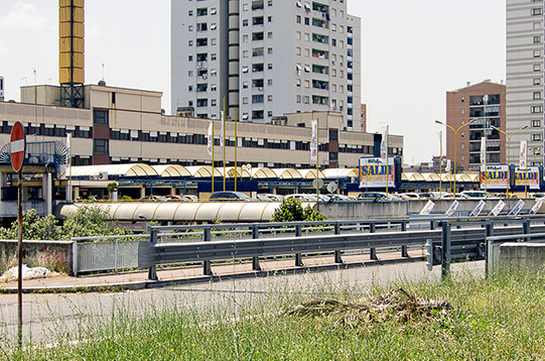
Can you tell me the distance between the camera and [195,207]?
50787 millimetres

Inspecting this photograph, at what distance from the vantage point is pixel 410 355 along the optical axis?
7.99 meters

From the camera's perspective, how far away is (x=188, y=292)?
56.5ft

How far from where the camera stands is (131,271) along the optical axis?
71.5 ft

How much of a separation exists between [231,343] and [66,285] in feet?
37.5

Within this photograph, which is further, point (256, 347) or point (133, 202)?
point (133, 202)

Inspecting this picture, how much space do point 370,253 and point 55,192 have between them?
43576 millimetres

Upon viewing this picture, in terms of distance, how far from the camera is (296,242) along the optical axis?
23.0 meters

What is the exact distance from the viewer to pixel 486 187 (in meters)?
79.0

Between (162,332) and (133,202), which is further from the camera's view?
(133,202)

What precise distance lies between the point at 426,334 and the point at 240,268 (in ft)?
46.5

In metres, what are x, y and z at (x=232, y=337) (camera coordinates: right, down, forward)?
(-0.38, 1.48, 8.32)

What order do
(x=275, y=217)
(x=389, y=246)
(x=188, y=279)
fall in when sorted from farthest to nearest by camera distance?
(x=275, y=217)
(x=389, y=246)
(x=188, y=279)

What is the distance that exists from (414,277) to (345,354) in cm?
1030

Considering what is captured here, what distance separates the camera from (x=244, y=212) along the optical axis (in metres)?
46.0

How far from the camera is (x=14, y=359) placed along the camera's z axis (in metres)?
7.44

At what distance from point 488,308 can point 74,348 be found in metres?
5.36

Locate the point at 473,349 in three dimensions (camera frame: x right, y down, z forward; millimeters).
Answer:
(1861, 1558, 8083)

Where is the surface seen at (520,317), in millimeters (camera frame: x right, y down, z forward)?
(2797, 1541, 9887)

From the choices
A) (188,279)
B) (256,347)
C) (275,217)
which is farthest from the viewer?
(275,217)

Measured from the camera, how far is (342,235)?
24389mm

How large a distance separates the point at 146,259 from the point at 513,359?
13260 millimetres

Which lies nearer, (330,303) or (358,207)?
(330,303)
